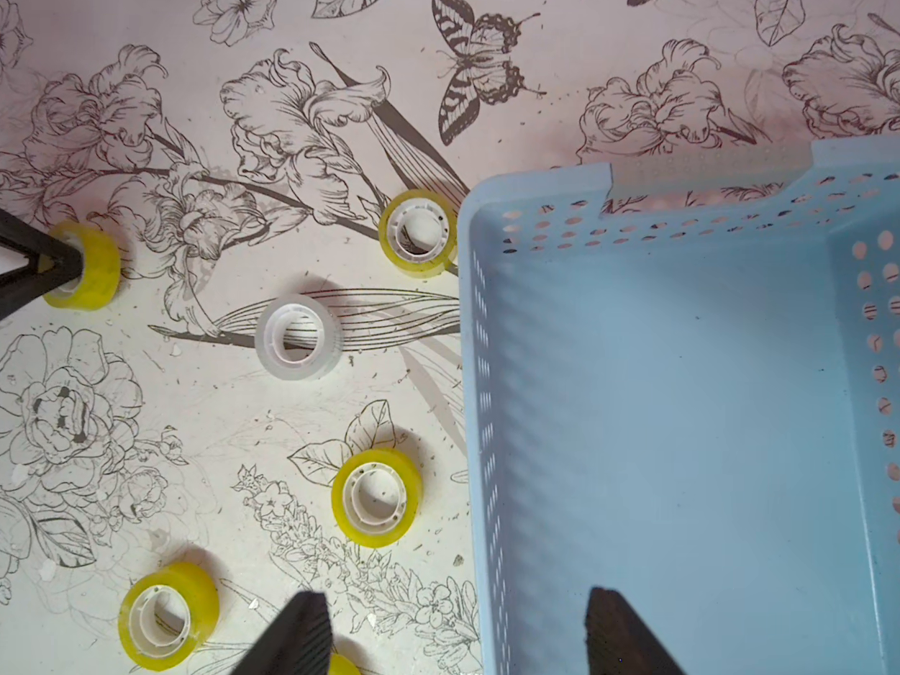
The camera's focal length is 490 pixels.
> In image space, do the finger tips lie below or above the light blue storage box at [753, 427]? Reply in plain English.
In the image, the finger tips are below the light blue storage box at [753, 427].
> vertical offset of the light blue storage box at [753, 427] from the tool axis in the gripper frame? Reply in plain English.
The TCP, moving up or down in the gripper's frame to center on the light blue storage box at [753, 427], needs to go 6.7 cm down.
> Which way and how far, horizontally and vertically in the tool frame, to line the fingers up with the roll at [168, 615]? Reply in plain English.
To center the roll at [168, 615] on the tool axis, the gripper moves 17.1 cm left and 17.2 cm down.
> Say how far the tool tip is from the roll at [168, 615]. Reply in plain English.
The fingertips are 27.3 cm from the roll at [168, 615].
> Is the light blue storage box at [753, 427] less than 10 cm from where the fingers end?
No
